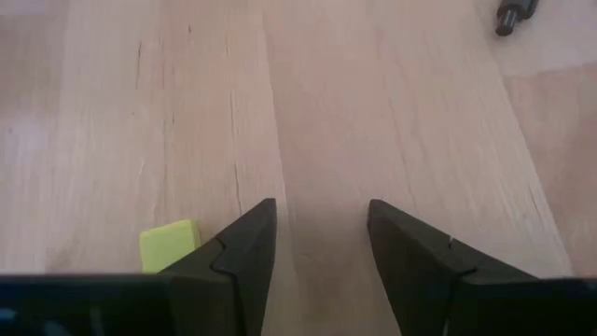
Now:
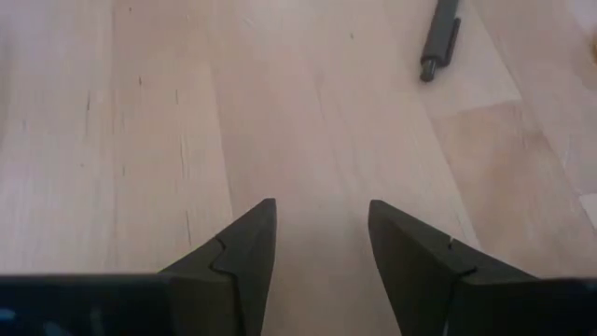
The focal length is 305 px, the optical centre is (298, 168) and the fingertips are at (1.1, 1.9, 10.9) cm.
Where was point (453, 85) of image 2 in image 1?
[535, 39]
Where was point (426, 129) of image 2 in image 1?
[499, 91]
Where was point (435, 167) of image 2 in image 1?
[506, 134]
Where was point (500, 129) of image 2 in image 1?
[588, 93]
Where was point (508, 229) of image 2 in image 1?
[591, 208]
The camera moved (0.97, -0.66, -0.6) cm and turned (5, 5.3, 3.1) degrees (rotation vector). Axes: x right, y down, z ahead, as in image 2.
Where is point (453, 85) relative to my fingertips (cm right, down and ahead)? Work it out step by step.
Match in image 1: (535, 39)
Lens distortion: small
With the camera's turn undone = (535, 39) rotated by (-5, -5.3, -3.1) degrees = (480, 66)
Parallax in x = 480 - 453 = 27 px
Pixels from centre = 480 - 298 = 182 px
Depth = (focal length × move right - pixels from centre × move ahead) / parallax = (305 × 0.97 - 182 × (-0.6)) / 27 = (295.85 - (-109.2)) / 27 = 405.05 / 27 = 15.0 cm
Right of the camera = (x - centre x) × depth / focal length = (453 - 298) × 15.0 / 305 = 7.6 cm
Down from the camera = (y - centre y) × depth / focal length = (85 - 168) × 15.0 / 305 = -4.1 cm
Offset = (right, down, depth) - fingertips = (7.6, -4.1, 15.0) - (1.1, 1.9, 10.9) = (6.5, -6.0, 4.1) cm
Is that point where the fingertips would close? no
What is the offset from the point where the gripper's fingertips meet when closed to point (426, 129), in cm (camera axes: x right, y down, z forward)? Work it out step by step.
Match in image 1: (499, 91)
Lens distortion: small
With the camera's turn undone = (499, 91) rotated by (-5, -5.3, -3.1) degrees = (454, 113)
Parallax in x = 454 - 426 = 28 px
Pixels from centre = 454 - 298 = 156 px
Depth = (focal length × move right - pixels from centre × move ahead) / parallax = (305 × 0.97 - 156 × (-0.6)) / 28 = (295.85 - (-93.6)) / 28 = 389.45 / 28 = 13.9 cm
Right of the camera = (x - centre x) × depth / focal length = (426 - 298) × 13.9 / 305 = 5.8 cm
Down from the camera = (y - centre y) × depth / focal length = (129 - 168) × 13.9 / 305 = -1.8 cm
Offset = (right, down, depth) - fingertips = (5.8, -1.8, 13.9) - (1.1, 1.9, 10.9) = (4.7, -3.7, 3.0) cm
Is that point where the fingertips would close? no
